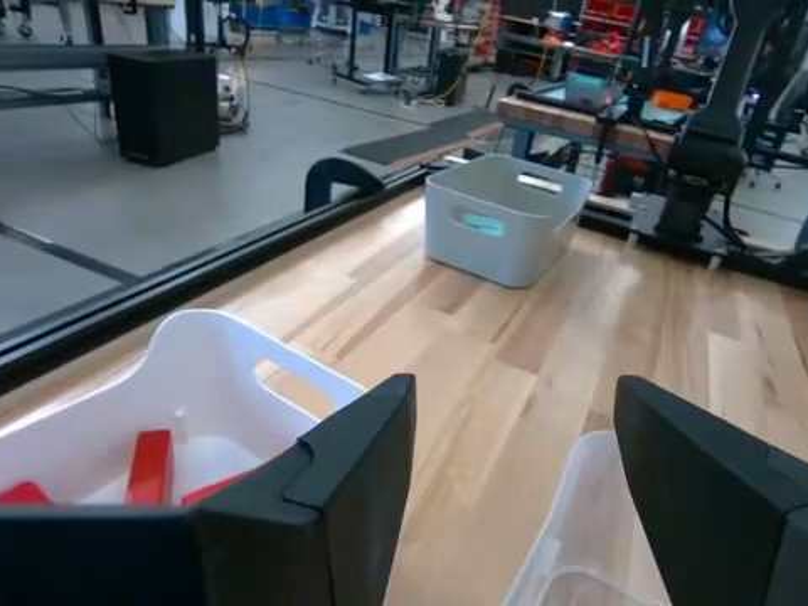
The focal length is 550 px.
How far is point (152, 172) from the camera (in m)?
3.08
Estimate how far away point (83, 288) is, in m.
1.98
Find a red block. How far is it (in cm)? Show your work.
Position in the image: (152, 463)
Opposite edges: (131, 465), (172, 469)
Size in the image = sqrt((172 - 131)^2 + (469 - 465)^2) = 41 px
Physical size: about 1.8 cm
Depth = focal length * physical size / size in the image = 550 * 1.8 / 41 = 24.1 cm
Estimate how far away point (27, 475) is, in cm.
23.7
